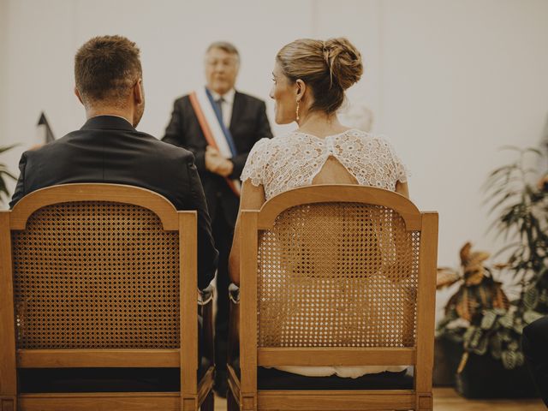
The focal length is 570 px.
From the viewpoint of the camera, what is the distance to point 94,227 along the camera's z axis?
4.29 feet

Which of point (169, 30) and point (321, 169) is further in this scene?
point (169, 30)

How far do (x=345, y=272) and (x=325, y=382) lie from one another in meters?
0.30

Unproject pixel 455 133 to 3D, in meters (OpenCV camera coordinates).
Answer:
(1.30, -0.52, 4.09)

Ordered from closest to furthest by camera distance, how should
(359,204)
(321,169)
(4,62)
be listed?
(359,204)
(321,169)
(4,62)

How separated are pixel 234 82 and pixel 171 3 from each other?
40.0 inches

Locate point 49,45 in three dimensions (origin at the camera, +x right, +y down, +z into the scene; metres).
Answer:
(-1.51, -1.08, 3.84)

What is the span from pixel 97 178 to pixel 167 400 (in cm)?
57

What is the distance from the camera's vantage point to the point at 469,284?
2912 millimetres

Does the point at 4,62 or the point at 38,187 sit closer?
the point at 38,187

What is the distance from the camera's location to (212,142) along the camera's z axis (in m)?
3.16

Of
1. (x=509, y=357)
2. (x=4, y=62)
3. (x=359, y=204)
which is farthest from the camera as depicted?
(x=4, y=62)

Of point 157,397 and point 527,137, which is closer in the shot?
point 157,397

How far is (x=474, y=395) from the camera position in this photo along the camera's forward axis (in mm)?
2852

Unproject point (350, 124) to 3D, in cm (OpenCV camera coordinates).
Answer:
(42, -44, 310)

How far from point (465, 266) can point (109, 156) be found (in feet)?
7.07

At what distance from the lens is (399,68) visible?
404 centimetres

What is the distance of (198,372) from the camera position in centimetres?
153

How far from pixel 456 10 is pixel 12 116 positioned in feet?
10.4

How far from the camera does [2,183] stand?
2.79 metres

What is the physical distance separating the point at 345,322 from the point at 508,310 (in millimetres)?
1812

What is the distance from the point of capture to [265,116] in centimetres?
329

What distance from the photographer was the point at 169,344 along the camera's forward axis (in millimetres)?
1383
